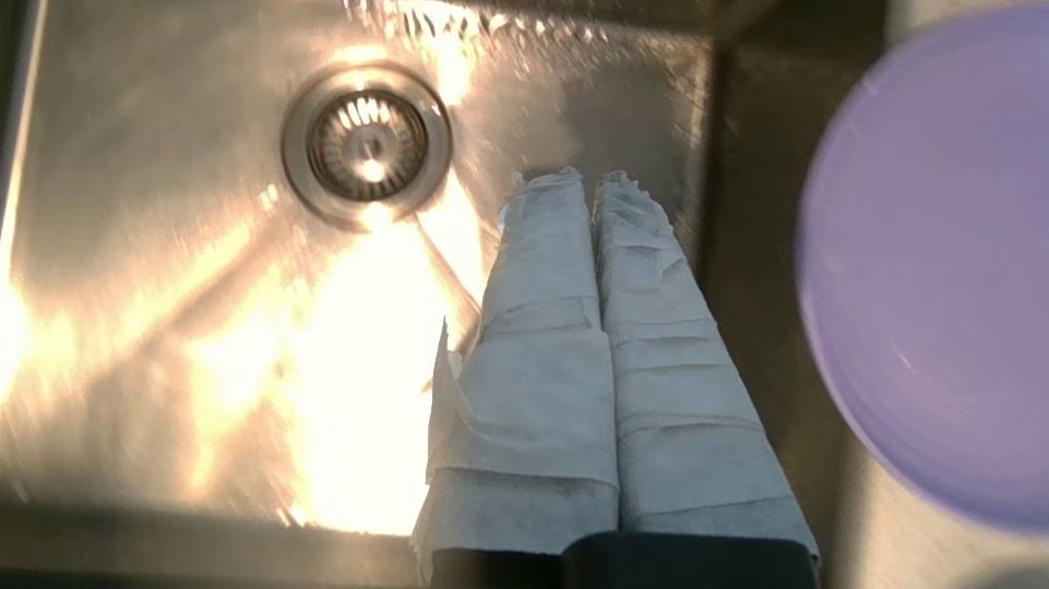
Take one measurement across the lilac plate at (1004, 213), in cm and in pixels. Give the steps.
Actual size ≈ 20.2 cm
Edges: (1004, 7), (1004, 527)
Size in pixels = 527 − 7 = 520 px
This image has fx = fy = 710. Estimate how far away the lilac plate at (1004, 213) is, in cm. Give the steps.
Depth = focal length × actual size ÷ size in pixels = 710 × 20.2 ÷ 520 = 27.6 cm
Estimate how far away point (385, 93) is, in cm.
50.3
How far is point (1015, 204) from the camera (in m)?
0.28
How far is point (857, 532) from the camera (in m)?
0.29
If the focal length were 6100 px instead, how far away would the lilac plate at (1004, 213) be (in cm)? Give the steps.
Depth = focal length × actual size ÷ size in pixels = 6100 × 20.2 ÷ 520 = 237.0 cm
